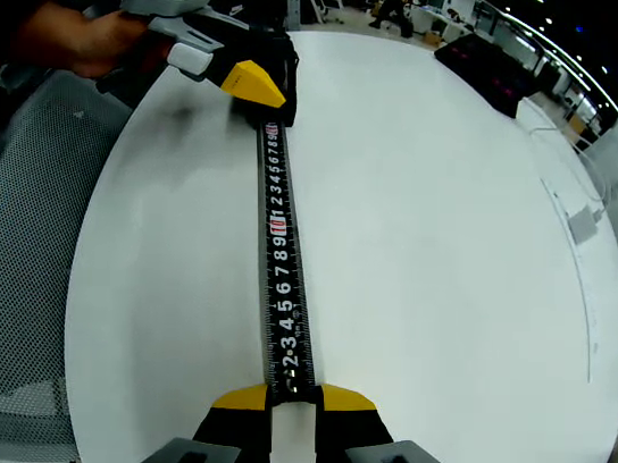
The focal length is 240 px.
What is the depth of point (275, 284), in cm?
12.4
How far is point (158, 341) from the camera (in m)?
0.14
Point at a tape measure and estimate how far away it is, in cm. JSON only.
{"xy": [290, 371], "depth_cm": 10.8}
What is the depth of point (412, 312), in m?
0.14
